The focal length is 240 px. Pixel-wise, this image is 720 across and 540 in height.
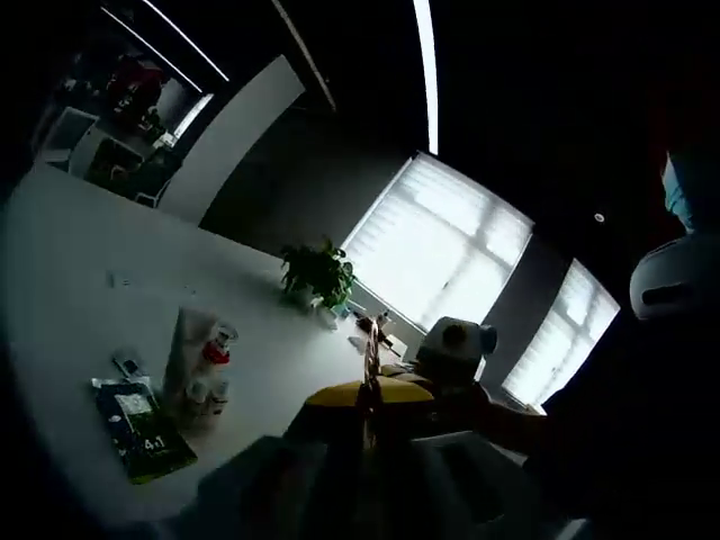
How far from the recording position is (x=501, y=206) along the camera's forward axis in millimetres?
2389

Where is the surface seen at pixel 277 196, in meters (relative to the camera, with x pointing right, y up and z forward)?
(-1.193, 1.016, 3.001)

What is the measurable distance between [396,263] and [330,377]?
1997mm

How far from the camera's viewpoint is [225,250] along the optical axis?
41.26 inches

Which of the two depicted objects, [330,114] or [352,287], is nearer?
[352,287]

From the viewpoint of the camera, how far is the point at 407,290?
2521mm

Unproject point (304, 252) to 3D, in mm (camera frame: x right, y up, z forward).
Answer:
(-284, 85, 1103)

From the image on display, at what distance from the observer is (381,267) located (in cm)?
263.0

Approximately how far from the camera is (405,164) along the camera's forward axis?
8.892ft

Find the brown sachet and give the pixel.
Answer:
(372, 354)

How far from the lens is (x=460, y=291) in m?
2.38

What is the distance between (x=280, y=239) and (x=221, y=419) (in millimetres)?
2793

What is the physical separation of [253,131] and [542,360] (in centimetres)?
442.9

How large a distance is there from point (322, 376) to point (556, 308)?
106.35 inches

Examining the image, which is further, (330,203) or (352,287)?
(330,203)

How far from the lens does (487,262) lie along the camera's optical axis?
2350mm

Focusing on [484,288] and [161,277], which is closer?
[161,277]

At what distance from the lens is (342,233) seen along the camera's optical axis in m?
2.72
